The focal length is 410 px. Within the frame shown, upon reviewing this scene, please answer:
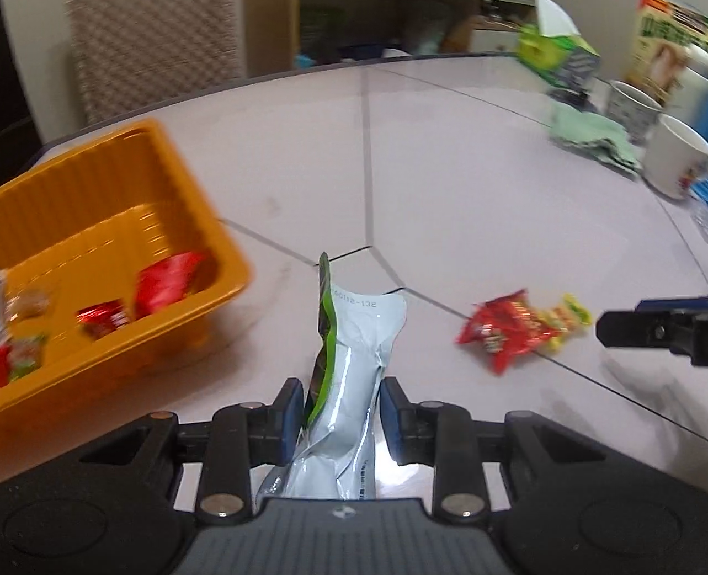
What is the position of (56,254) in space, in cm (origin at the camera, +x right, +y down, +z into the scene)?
(-25.3, -2.8, 28.3)

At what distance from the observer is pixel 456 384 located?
242 millimetres

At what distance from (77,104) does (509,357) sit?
139.6 centimetres

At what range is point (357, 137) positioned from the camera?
0.415m

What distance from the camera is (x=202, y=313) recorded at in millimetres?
186

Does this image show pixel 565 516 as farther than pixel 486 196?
No

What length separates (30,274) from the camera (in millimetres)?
268

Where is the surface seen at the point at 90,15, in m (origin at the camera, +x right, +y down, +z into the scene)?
(-0.637, -0.664, 0.680)

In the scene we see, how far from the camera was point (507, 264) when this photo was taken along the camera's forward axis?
1.018 feet

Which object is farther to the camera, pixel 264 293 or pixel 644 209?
pixel 644 209

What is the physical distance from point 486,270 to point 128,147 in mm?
306

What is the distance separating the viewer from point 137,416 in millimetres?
212

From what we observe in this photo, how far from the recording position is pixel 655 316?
15.8cm

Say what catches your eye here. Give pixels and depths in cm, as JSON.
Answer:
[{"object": "green cloth", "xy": [594, 137], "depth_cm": 42.8}, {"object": "tissue box", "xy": [558, 48], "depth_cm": 55.4}, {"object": "padded chair", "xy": [155, 26], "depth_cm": 79.8}, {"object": "orange basket", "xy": [177, 170], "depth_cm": 25.1}]

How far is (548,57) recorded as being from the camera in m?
0.582

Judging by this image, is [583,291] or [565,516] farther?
[583,291]

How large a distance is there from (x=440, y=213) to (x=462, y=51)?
3.622 feet

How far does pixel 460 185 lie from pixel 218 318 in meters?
0.249
